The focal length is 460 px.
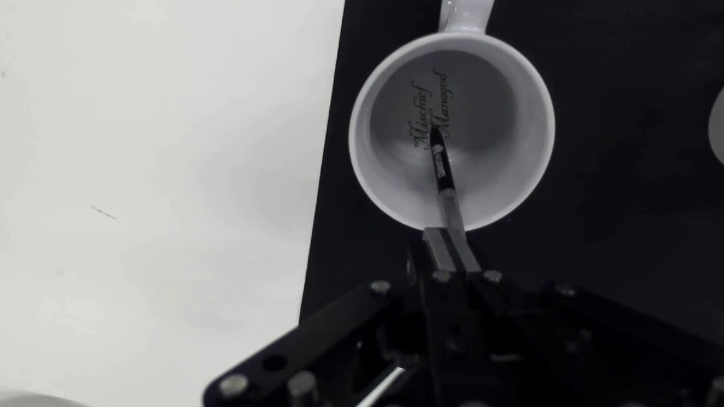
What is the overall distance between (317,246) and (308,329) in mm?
247

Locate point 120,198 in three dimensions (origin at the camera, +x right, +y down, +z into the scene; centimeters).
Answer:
(-18.4, -0.4, 34.9)

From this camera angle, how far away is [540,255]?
1.100ft

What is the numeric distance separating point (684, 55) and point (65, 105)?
0.407 m

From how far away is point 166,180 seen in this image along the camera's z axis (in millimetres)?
340

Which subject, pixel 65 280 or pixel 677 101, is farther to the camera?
pixel 65 280

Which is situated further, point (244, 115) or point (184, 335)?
point (184, 335)

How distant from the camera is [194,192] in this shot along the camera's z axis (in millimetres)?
342

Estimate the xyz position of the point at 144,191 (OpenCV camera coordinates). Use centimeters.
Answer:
(-16.3, -0.9, 34.5)

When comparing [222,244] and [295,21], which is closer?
[295,21]

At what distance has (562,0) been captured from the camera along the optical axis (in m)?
0.268

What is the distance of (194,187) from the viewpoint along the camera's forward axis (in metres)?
0.340

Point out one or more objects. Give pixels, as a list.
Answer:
- pen [442, 167]

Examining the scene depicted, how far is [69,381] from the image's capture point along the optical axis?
430 mm

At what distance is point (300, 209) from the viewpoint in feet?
1.111

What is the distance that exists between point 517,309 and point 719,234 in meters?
0.291

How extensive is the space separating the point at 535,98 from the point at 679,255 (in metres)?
0.218

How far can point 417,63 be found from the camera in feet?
0.903
